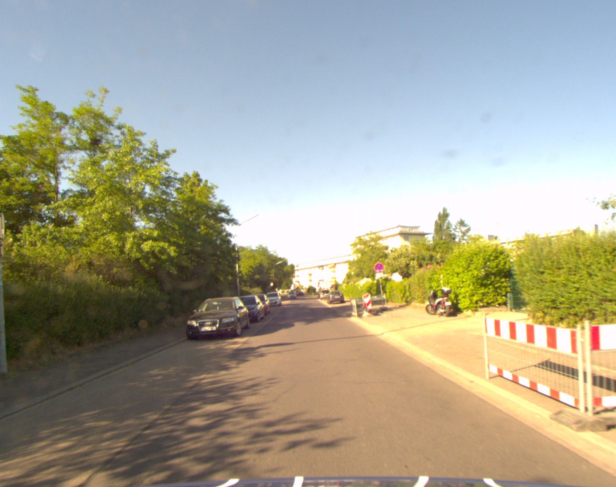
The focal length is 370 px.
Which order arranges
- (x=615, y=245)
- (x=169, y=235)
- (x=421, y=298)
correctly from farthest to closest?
(x=421, y=298)
(x=169, y=235)
(x=615, y=245)

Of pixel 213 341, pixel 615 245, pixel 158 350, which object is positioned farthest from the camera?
pixel 213 341

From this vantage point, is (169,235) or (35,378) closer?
(35,378)

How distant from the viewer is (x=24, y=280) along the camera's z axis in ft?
31.7

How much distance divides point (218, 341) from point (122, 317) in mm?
3363

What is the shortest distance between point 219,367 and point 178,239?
1229 cm

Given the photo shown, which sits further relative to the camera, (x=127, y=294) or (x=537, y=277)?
(x=127, y=294)

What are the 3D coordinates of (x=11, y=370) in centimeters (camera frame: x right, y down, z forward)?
(-643, 274, 751)

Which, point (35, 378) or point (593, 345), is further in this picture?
point (35, 378)

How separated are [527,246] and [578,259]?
6.58 ft

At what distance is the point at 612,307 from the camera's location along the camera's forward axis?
8.18m

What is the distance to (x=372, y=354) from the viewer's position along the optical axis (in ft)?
28.8

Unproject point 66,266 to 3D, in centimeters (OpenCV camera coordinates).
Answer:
(-720, 70, 1076)

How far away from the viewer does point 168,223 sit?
16888 millimetres

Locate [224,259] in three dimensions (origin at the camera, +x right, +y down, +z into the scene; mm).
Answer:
(-5860, 1186, 25363)

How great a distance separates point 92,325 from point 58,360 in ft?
5.51

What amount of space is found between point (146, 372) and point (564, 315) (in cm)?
1076

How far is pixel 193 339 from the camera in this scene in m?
12.5

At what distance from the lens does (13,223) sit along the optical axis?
20.8m

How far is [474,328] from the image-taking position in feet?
37.5

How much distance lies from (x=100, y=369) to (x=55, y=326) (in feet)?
5.37

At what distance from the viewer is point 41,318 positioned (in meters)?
8.49

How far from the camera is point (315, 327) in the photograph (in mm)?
15296
